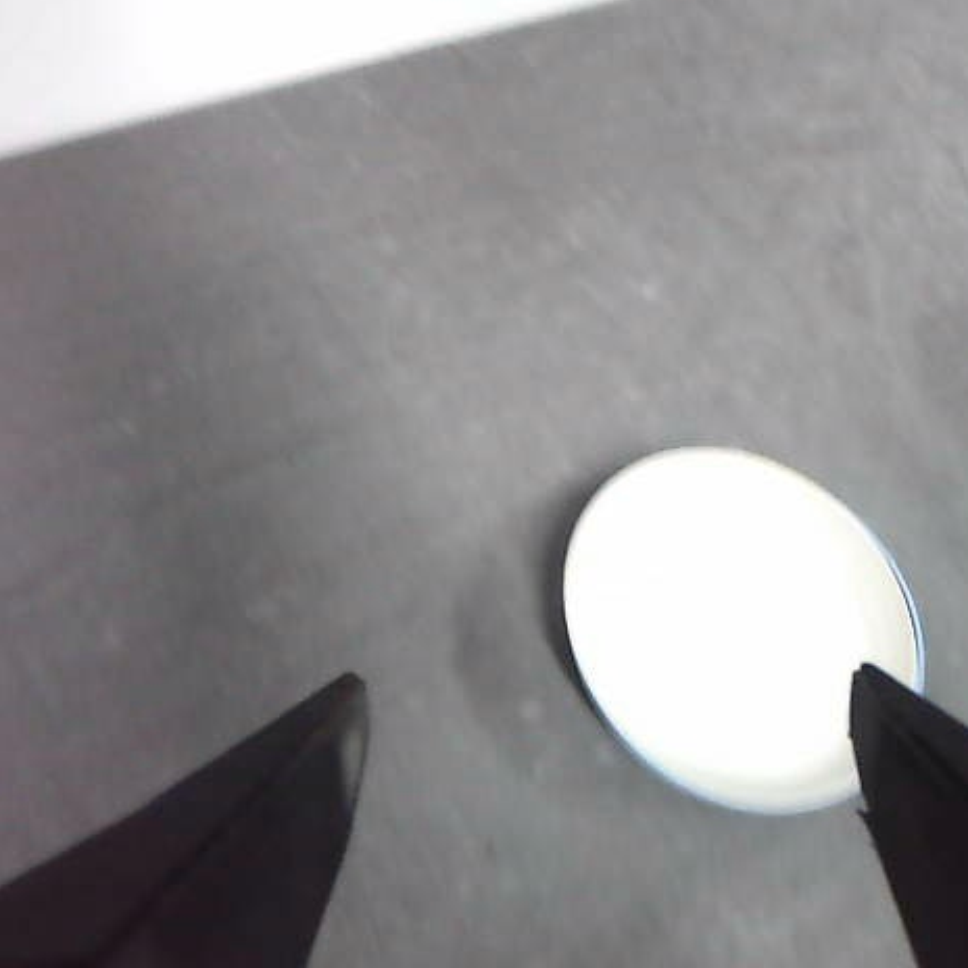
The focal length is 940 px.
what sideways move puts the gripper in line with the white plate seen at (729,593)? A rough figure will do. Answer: 7 cm to the right
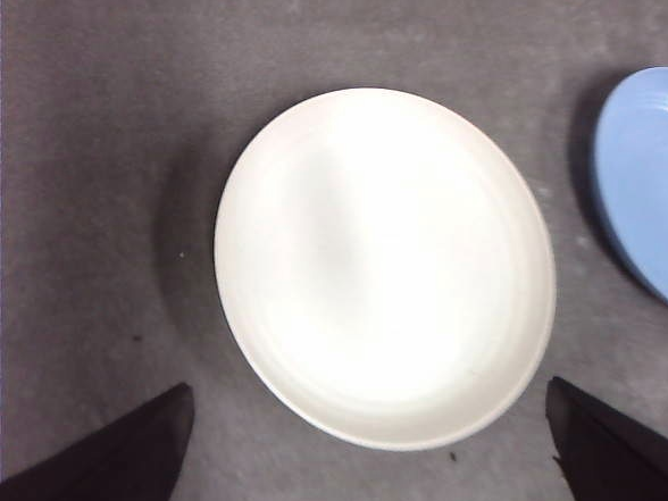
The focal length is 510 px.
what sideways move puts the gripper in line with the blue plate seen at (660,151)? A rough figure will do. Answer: 23 cm to the right
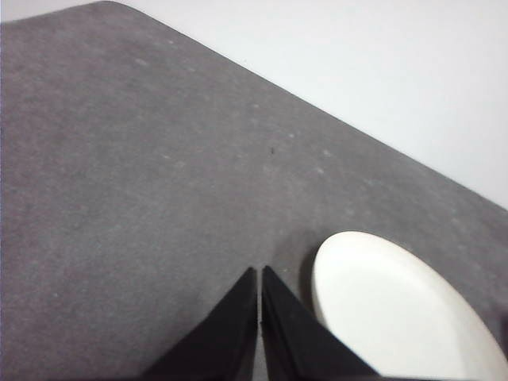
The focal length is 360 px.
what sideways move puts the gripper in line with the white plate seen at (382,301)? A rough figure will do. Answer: 12 cm to the right
